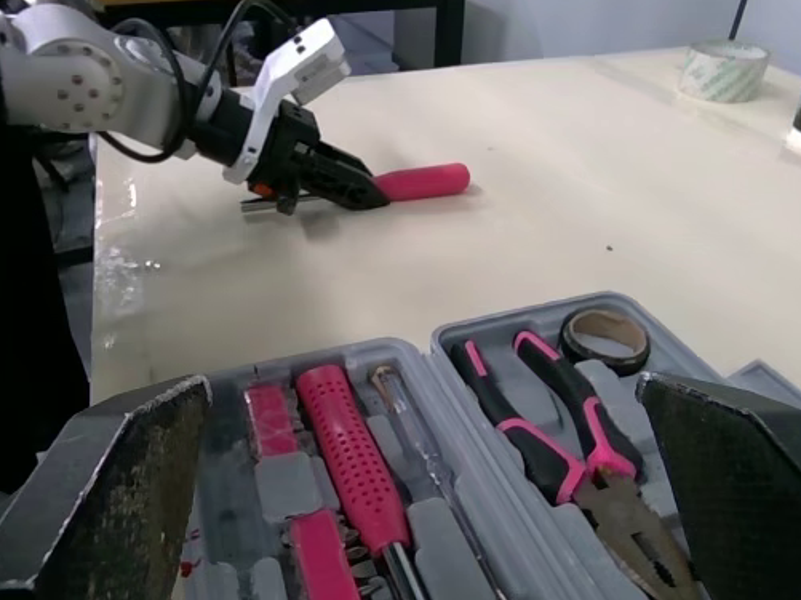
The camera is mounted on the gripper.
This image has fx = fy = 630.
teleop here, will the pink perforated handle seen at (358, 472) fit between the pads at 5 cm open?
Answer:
yes
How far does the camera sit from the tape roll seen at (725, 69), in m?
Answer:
It's about 0.656 m away.
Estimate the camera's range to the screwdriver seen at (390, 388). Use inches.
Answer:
Looks like 11.4 in.
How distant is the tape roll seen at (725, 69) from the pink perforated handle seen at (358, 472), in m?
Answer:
About 0.657 m, straight-line.
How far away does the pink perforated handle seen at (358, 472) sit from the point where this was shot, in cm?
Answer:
I'd estimate 24.7 cm.
